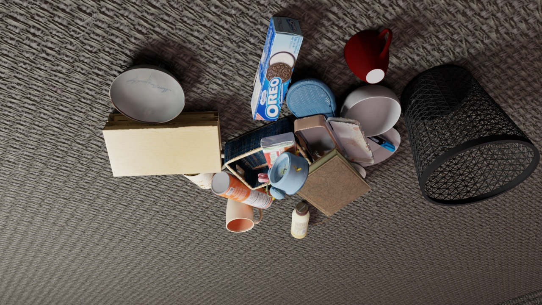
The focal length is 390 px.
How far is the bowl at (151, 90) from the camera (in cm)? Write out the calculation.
Edge pixels: (109, 94), (184, 94)
True size parallel to the image plane ≈ 15.5 cm
Size in the image = 184 - 109 = 75 px
Depth = focal length × true size / size in the image = 390 × 15.5 / 75 = 80.6 cm
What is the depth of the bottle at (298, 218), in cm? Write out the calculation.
Edge pixels: (302, 201), (298, 238)
True size parallel to the image plane ≈ 12.3 cm
Size in the image = √((302 - 298)² + (238 - 201)²) = 37 px
Depth = focal length × true size / size in the image = 390 × 12.3 / 37 = 129.6 cm
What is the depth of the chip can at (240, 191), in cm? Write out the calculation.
Edge pixels: (211, 180), (272, 200)
True size parallel to the image plane ≈ 17.6 cm
Size in the image = √((272 - 211)² + (200 - 180)²) = 64 px
Depth = focal length × true size / size in the image = 390 × 17.6 / 64 = 107.3 cm
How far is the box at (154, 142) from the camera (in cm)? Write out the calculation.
Edge pixels: (105, 145), (220, 142)
True size parallel to the image plane ≈ 27.0 cm
Size in the image = √((220 - 105)² + (145 - 142)²) = 115 px
Depth = focal length × true size / size in the image = 390 × 27.0 / 115 = 91.6 cm
